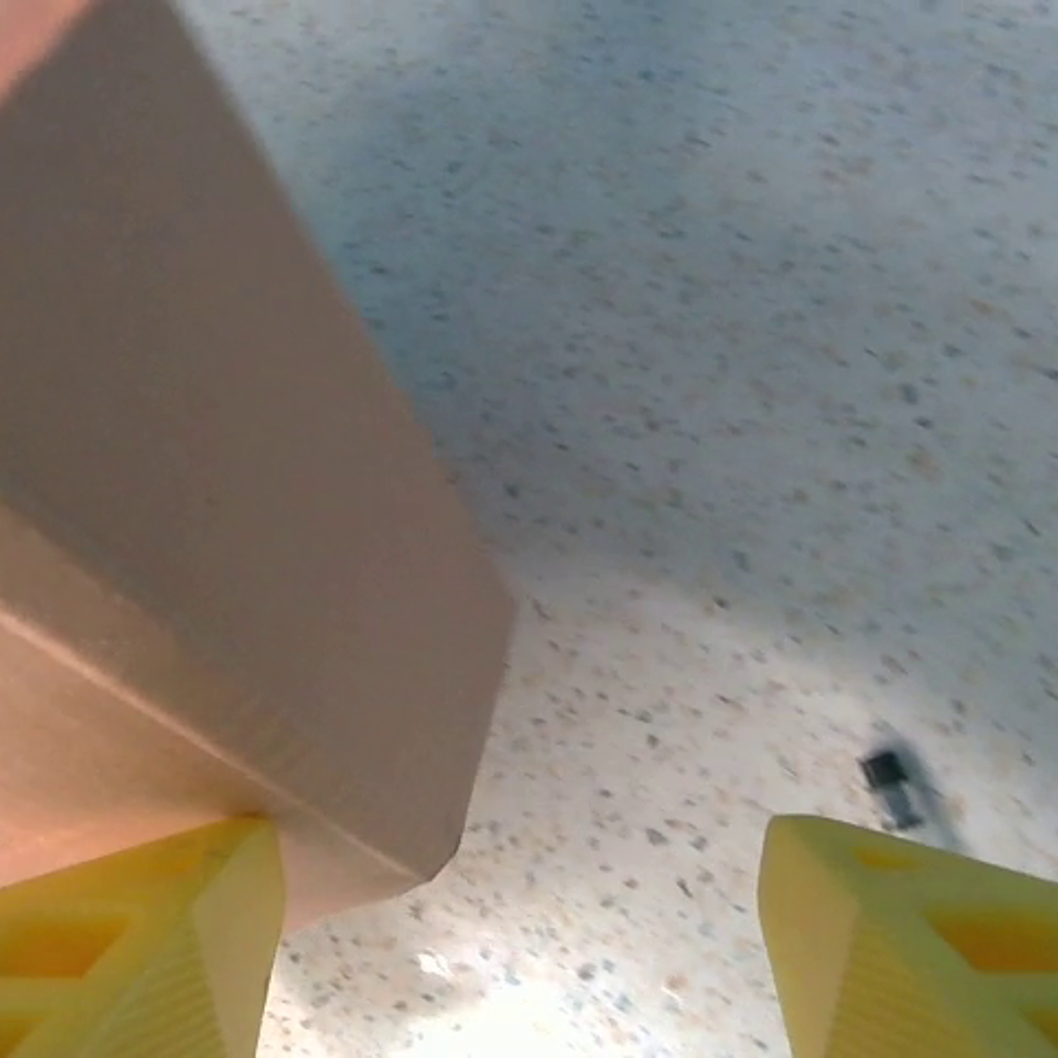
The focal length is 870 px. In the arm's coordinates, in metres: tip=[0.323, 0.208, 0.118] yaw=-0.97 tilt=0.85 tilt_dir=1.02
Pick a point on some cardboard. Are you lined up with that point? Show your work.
Cardboard: pixel (146, 574)
Going straight down, the gripper lands at: (728, 827)
Error right in the image ≈ -0.012 m
Error up in the image ≈ 0.023 m
Image right, in the arm's axes = (cos(yaw), sin(yaw)) = (cos(-0.97), sin(-0.97)) = (0.565, -0.825)
Image up, in the arm's axes = (-sin(yaw), cos(yaw)) = (0.825, 0.565)
Move = error right * image right + error up * image up = -0.012 * (0.565, -0.825) + 0.023 * (0.825, 0.565) = (0.012, 0.023) m
Target = tip + move = (0.323, 0.208) + (0.012, 0.023) = (0.335, 0.231) m
Distance to move = sqrt(0.012^2 + 0.023^2) = 0.026 m
Lined up (within 0.02 m)? 0.026 >= 0.02, so no
